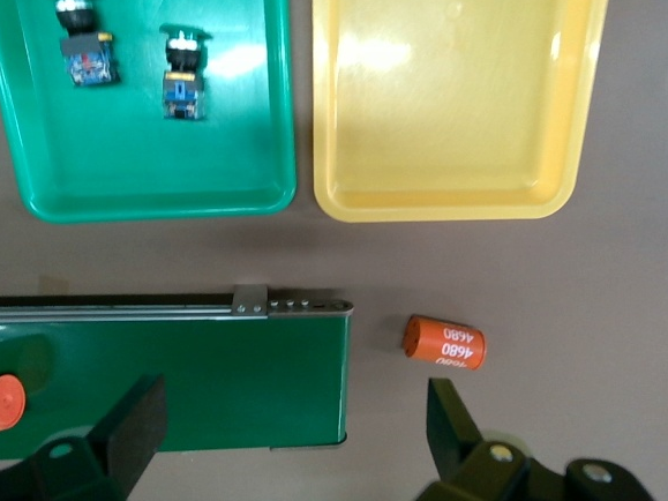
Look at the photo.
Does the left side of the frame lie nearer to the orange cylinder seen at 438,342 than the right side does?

No.

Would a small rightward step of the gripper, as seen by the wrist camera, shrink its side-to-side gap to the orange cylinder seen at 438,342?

Yes.

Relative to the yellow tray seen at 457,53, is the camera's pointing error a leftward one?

Yes.

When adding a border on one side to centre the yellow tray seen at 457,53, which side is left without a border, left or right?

Left.

